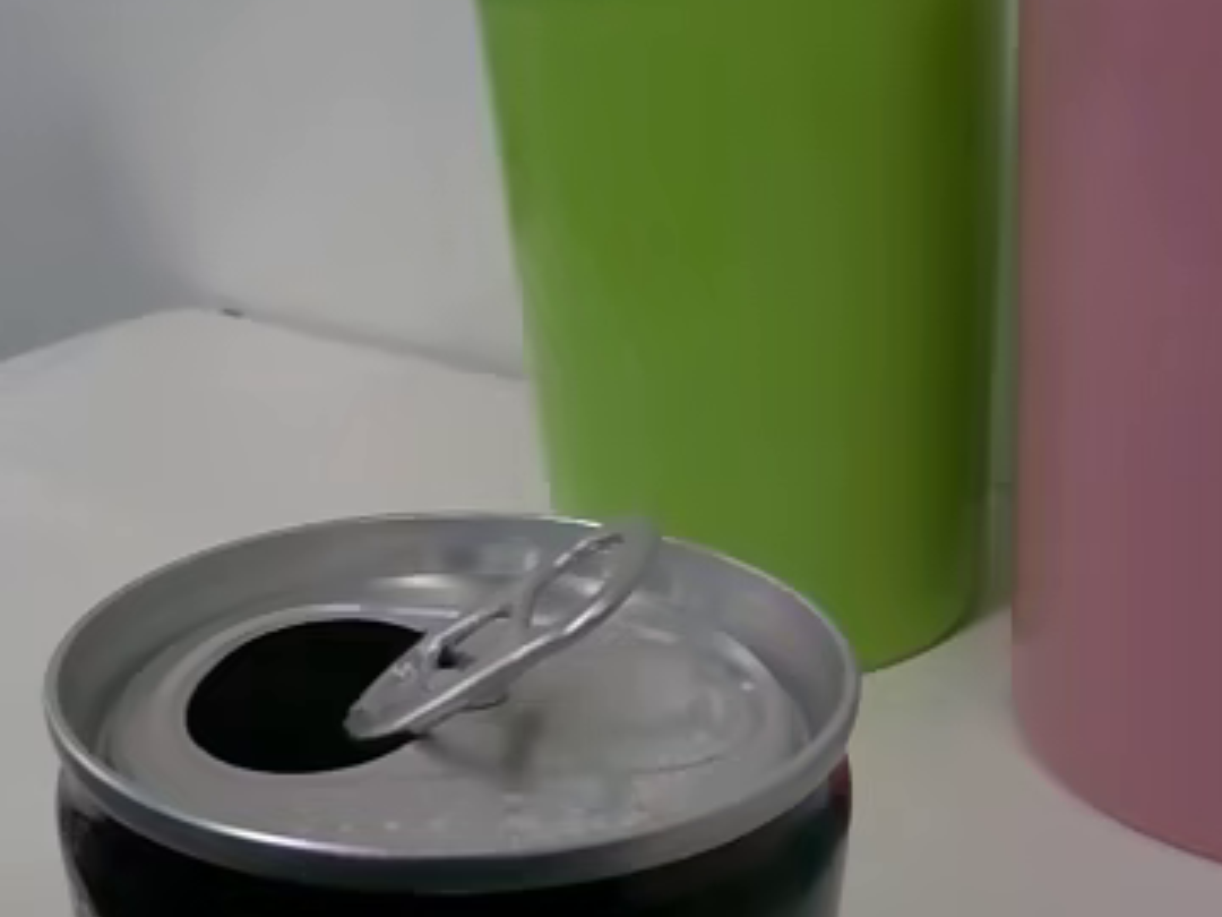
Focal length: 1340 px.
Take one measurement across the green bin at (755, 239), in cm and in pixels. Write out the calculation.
Physical size ~ 14.3 cm
Edge pixels: (526, 330), (993, 266)
Size in pixels = sqrt((993 - 526)**2 + (330 - 266)**2) = 471 px
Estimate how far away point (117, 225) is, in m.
1.06
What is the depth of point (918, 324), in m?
0.38
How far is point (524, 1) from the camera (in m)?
0.36
